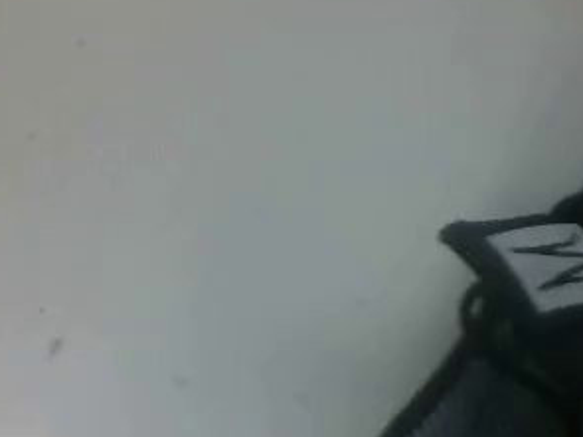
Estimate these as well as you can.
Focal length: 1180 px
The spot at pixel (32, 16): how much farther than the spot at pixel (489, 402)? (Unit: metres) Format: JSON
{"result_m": 0.30}
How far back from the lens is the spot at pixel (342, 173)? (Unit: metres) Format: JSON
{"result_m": 0.48}
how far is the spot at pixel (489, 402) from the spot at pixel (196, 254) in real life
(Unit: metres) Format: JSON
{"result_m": 0.19}
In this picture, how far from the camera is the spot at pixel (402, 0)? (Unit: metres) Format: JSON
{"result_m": 0.50}
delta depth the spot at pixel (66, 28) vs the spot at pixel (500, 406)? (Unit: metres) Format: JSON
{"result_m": 0.28}
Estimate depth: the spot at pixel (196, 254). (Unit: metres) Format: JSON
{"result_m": 0.51}
